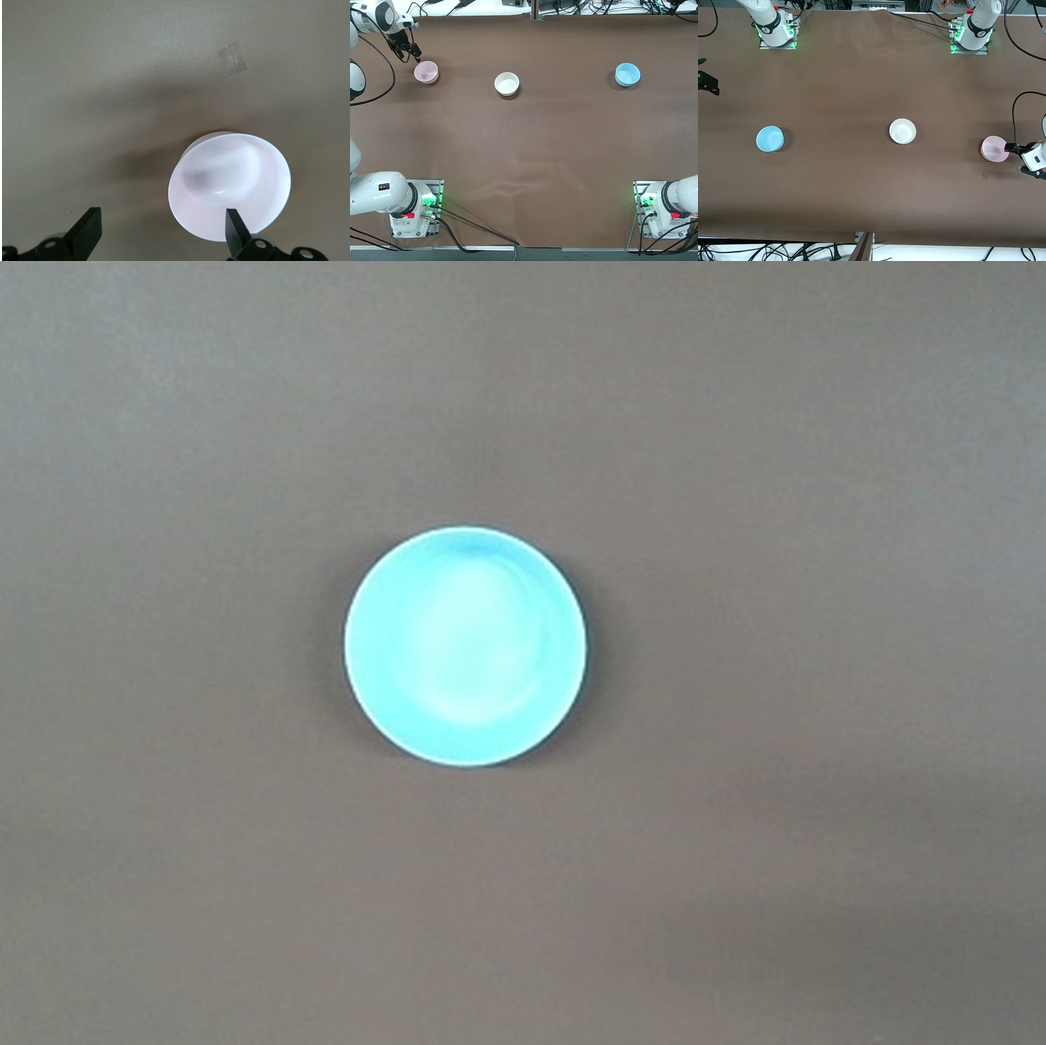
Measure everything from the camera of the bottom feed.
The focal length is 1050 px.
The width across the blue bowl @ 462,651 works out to twelve centimetres.
